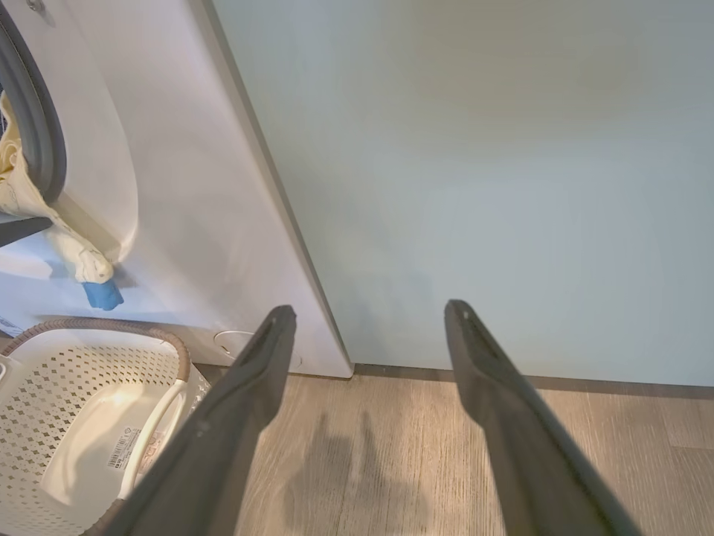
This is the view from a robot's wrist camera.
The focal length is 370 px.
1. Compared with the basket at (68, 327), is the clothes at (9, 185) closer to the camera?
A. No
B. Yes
B
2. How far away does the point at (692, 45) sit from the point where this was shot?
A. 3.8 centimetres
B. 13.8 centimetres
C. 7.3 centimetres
B
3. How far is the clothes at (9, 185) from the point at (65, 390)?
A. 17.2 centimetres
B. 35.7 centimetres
B
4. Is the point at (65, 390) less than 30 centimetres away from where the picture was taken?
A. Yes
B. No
B
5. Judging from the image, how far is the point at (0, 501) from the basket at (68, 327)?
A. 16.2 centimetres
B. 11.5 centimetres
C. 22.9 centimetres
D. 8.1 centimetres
C
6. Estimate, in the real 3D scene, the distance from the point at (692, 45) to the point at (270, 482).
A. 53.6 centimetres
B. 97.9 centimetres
A
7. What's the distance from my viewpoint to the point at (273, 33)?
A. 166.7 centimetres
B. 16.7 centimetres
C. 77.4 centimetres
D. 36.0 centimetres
B
